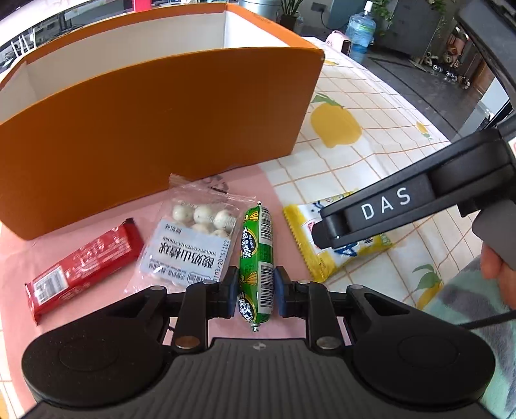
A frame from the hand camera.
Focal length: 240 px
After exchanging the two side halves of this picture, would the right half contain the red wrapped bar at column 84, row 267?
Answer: Yes.
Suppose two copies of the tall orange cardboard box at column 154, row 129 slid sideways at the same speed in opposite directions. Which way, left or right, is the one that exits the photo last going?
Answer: Right.
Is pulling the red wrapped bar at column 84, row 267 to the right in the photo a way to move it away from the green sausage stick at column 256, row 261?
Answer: No.
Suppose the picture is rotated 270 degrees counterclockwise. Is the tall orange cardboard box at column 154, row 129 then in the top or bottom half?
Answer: Top.
